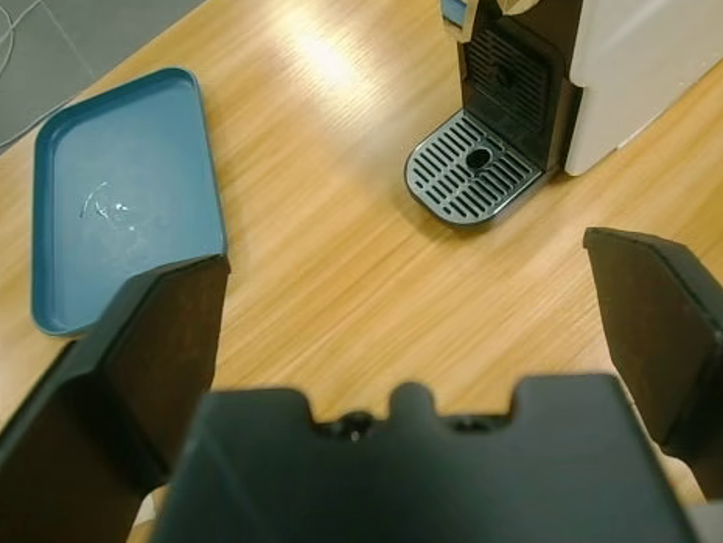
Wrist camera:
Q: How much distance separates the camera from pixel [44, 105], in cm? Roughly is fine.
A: 180 cm.
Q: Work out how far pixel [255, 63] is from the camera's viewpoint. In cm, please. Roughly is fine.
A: 46 cm.
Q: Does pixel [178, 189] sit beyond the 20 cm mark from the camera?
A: Yes.
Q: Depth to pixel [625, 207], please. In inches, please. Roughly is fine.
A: 12 in.
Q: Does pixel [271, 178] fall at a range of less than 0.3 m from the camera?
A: No.
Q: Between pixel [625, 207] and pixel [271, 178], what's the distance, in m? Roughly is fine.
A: 0.28 m.
